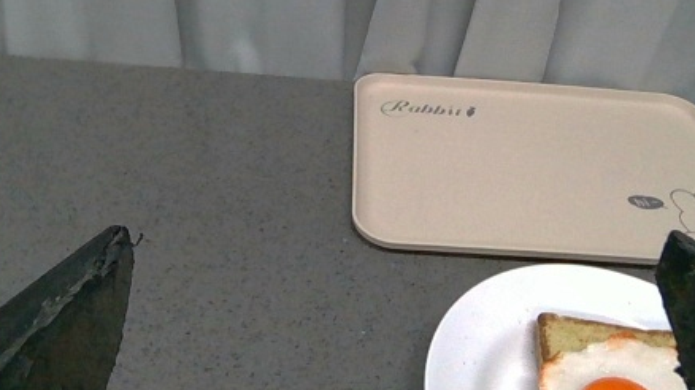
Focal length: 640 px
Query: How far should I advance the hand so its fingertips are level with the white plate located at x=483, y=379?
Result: 0.175 m
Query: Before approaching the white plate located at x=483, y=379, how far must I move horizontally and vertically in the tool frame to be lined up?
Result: 0.081 m to the right, 0.251 m down
